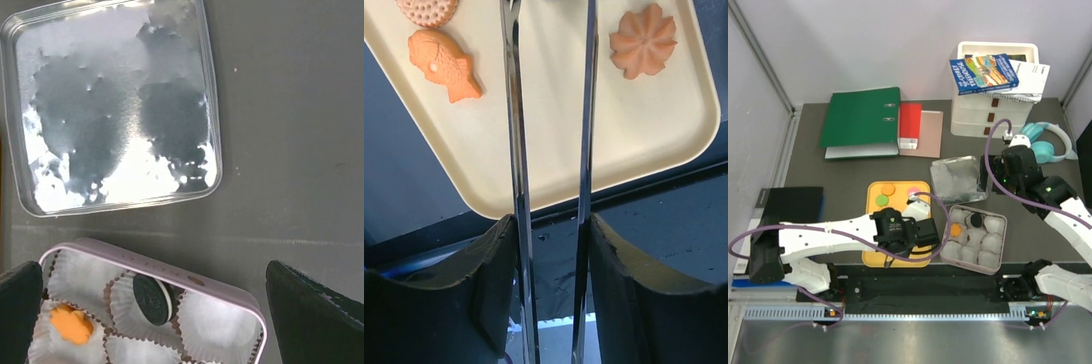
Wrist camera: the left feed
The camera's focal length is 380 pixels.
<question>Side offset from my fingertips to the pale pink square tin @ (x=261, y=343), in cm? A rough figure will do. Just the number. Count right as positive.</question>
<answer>8</answer>
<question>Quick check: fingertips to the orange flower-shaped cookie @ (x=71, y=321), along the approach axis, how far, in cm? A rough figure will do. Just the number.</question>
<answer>6</answer>
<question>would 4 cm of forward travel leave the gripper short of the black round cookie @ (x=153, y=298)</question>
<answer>yes</answer>
